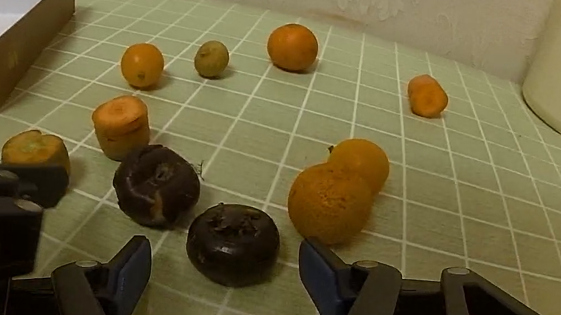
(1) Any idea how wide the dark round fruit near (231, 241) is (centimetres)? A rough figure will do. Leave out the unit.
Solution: 4
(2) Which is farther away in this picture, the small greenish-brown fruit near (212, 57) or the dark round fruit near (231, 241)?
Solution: small greenish-brown fruit
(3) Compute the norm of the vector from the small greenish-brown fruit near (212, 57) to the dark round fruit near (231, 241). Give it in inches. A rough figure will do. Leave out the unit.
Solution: 7
